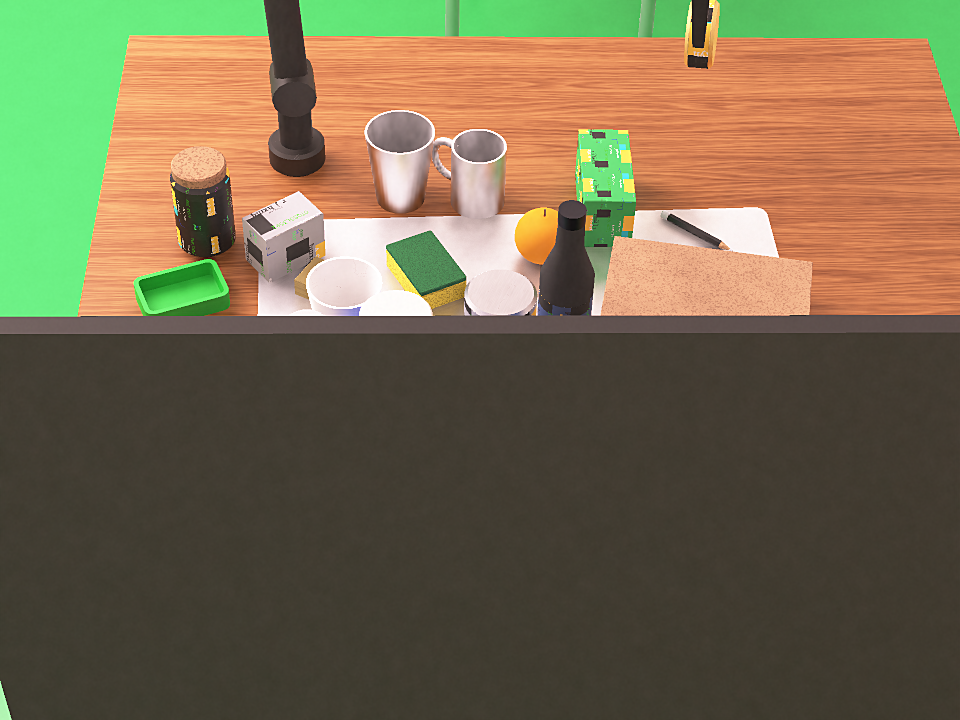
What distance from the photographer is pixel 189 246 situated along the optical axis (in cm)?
216.7

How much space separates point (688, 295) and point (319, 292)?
42.3 cm

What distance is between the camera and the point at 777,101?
2421 millimetres

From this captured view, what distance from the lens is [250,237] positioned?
2.136 metres

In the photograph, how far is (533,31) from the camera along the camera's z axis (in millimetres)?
3794

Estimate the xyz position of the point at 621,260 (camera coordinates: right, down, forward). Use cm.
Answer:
(16.5, -11.6, 211.2)

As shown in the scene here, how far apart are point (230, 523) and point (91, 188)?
1.946m

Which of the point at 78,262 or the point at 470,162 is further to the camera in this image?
the point at 78,262

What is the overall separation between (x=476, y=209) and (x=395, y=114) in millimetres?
153

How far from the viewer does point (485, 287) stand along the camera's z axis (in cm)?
210.5

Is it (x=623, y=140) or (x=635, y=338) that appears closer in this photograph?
(x=635, y=338)

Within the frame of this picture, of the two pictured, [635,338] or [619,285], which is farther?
[619,285]

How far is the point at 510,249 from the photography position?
7.230ft

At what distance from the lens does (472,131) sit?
87.51 inches

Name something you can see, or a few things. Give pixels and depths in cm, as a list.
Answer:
- tray (183, 291): 213.6 cm
- mug (475, 172): 218.8 cm

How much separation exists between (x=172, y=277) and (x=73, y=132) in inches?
58.92

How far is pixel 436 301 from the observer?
6.958ft

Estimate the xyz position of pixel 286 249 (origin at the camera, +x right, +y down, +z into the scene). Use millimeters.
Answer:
(-229, -131, 2135)
